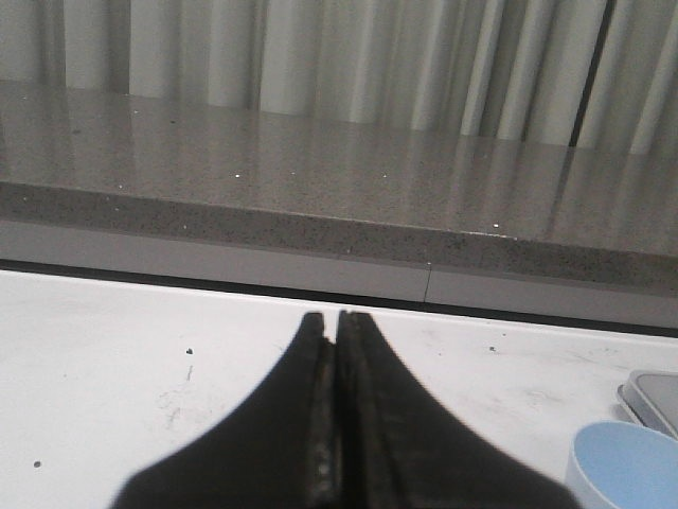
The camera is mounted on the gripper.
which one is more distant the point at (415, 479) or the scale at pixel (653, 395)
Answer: The scale at pixel (653, 395).
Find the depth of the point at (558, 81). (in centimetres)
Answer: 107.8 centimetres.
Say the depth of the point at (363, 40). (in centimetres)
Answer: 104.6 centimetres.
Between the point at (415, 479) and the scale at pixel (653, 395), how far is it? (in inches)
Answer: 16.3 inches.
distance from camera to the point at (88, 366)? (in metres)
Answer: 0.411 metres.
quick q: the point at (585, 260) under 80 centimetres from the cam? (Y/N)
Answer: Y.
